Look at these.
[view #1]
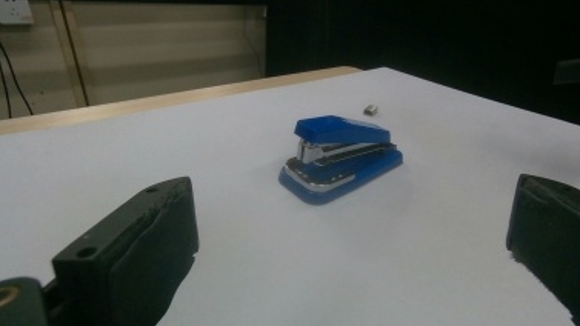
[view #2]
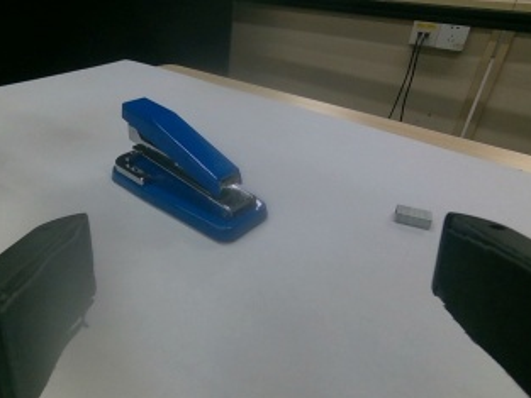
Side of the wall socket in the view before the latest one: left.
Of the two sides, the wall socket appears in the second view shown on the right.
